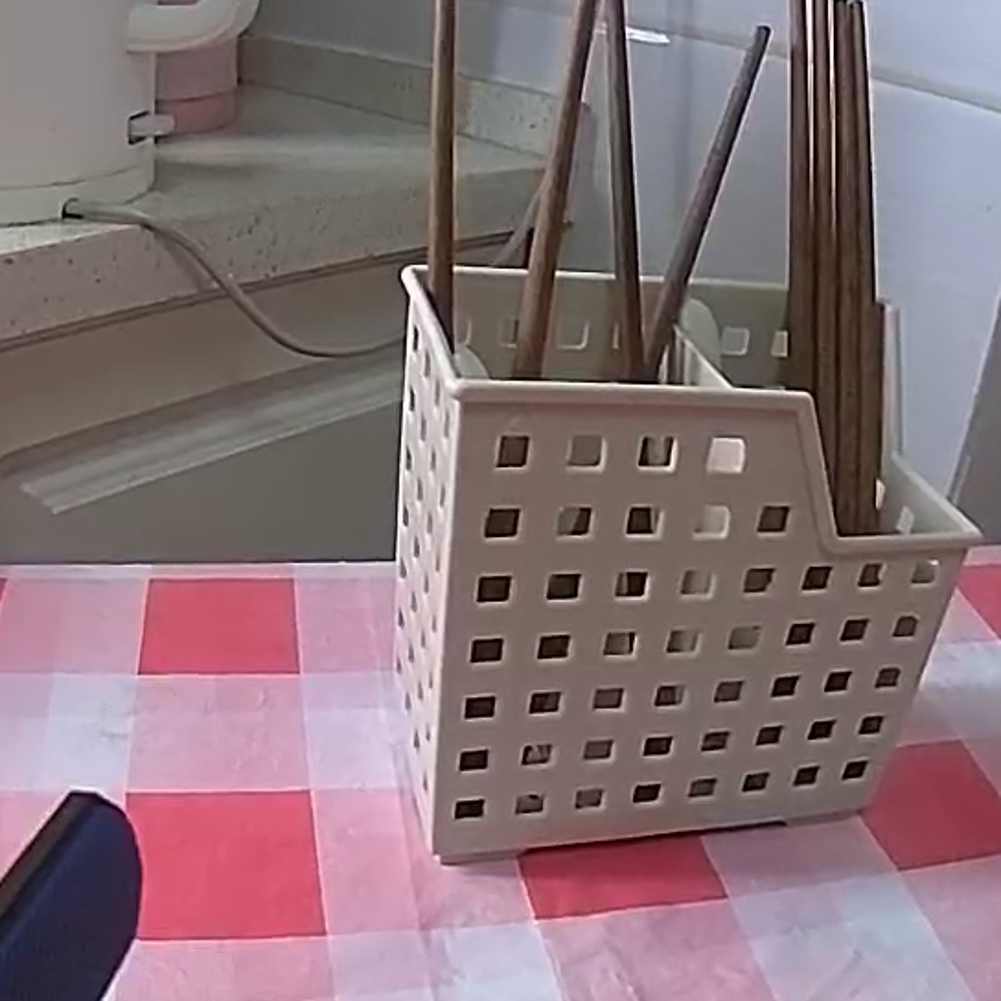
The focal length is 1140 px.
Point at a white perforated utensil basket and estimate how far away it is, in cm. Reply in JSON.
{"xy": [646, 633], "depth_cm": 28.5}
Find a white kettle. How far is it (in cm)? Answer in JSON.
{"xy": [23, 17], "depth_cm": 43.7}
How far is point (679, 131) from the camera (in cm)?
66.4
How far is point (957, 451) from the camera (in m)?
0.610
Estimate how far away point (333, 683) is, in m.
0.375
